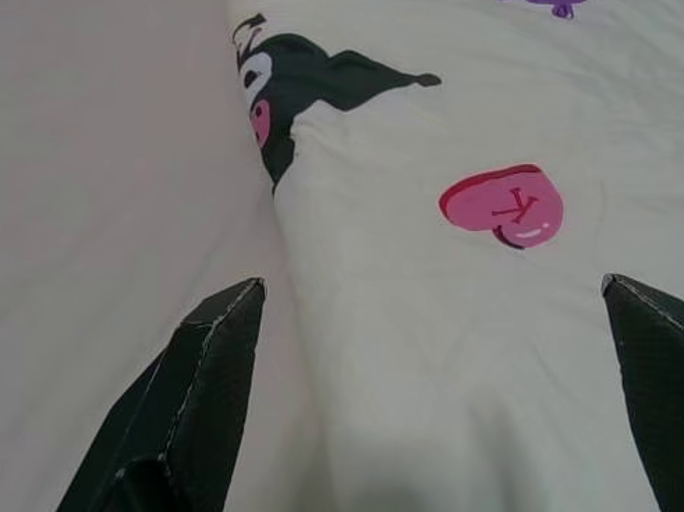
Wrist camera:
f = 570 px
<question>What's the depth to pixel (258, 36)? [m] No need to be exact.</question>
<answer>0.48</answer>
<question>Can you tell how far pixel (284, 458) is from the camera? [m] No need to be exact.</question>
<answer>0.29</answer>
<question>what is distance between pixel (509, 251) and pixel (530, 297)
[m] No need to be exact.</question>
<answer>0.03</answer>
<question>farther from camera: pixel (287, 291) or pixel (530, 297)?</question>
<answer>pixel (287, 291)</answer>
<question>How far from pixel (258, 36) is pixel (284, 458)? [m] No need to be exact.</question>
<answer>0.34</answer>
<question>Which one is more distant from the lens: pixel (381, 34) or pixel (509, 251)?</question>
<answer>pixel (381, 34)</answer>
